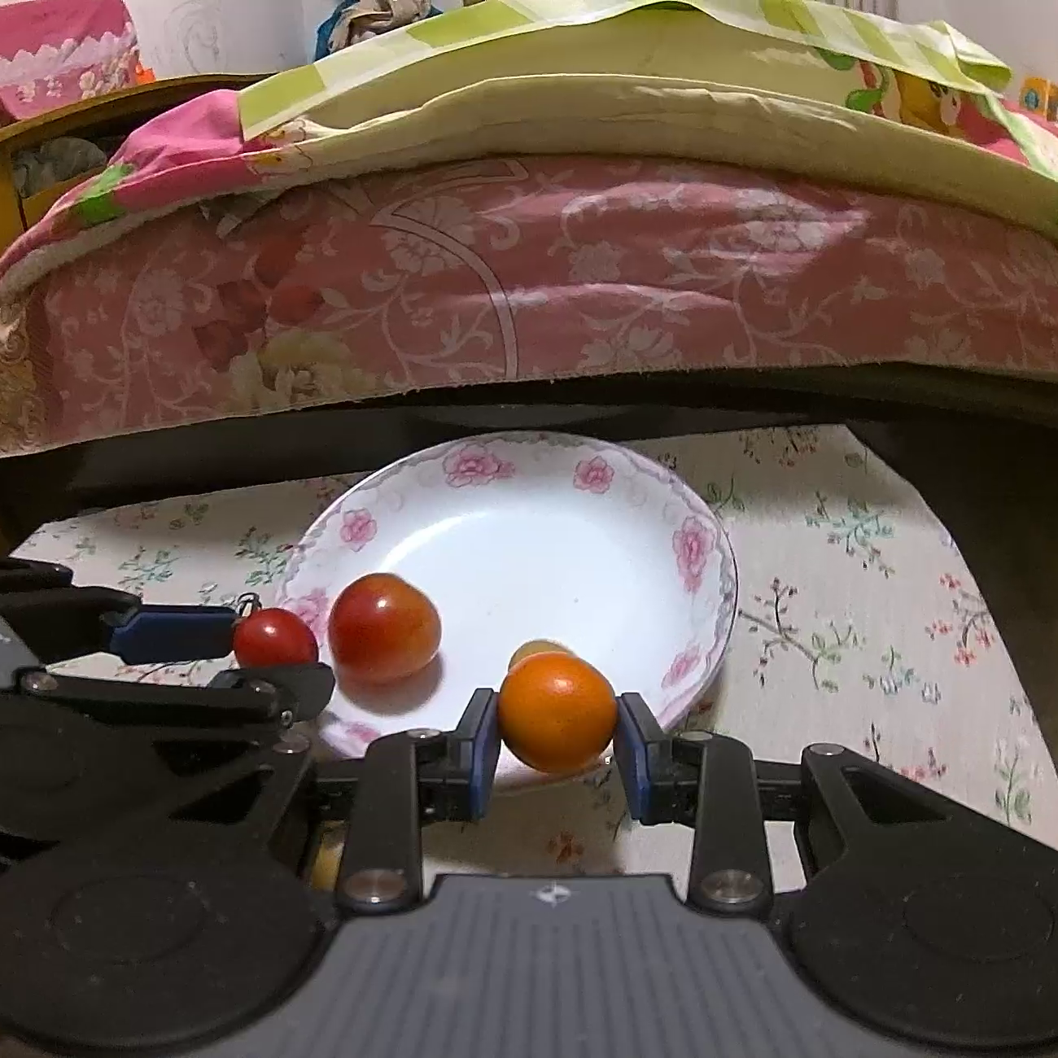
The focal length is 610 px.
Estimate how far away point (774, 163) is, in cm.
23.2
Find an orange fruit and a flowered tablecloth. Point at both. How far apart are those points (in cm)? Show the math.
Orange fruit: at (557, 713), depth ≈ 13.2 cm
Flowered tablecloth: at (857, 587), depth ≈ 25.4 cm
Offset in the image plane ≈ 13.9 cm
Depth offset = 25.4 - 13.2 = 12.2 cm
Total distance = √(offset in the image plane² + depth offset²) = √(13.9² + 12.2²) = 18.5 cm
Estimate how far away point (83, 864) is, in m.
0.047
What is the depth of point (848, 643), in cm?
23.5
